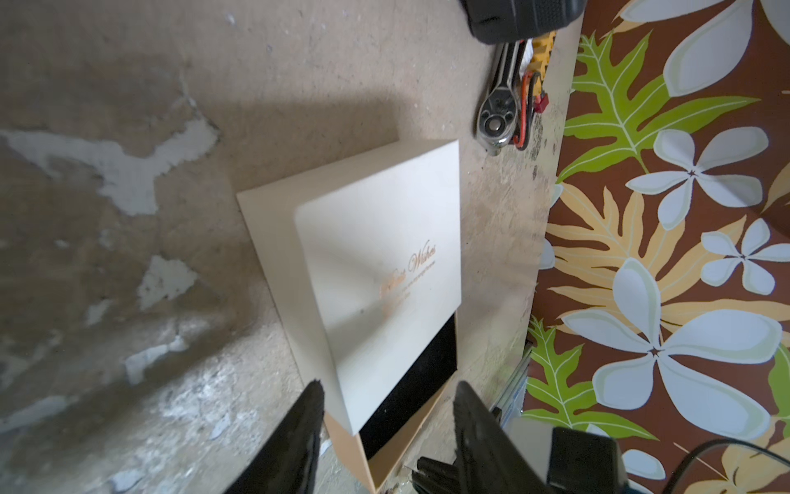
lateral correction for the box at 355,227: Left
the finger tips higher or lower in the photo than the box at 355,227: Lower
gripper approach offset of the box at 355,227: 2.0 centimetres
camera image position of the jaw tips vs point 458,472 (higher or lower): Higher
